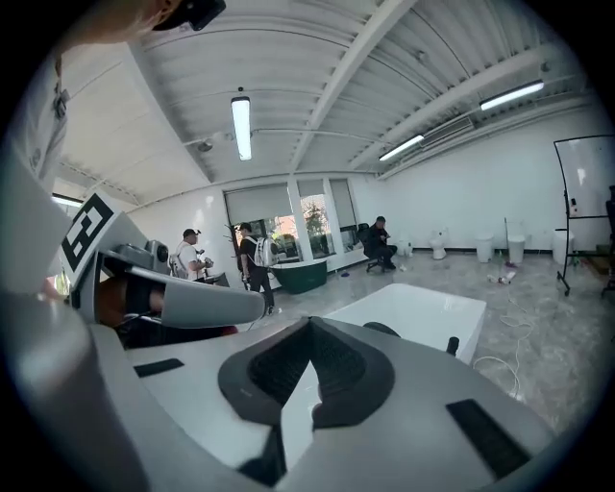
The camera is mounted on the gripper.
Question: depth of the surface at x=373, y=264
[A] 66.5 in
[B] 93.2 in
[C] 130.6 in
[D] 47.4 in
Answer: C

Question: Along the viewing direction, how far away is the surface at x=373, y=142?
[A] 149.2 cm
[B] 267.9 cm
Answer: B

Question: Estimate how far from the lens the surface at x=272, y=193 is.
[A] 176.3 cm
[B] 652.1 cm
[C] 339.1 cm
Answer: C

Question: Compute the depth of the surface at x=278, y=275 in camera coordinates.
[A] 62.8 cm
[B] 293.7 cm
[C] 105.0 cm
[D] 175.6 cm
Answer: B

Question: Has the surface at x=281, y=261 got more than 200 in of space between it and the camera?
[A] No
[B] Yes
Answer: A

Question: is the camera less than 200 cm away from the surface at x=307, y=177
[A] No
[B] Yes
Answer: A

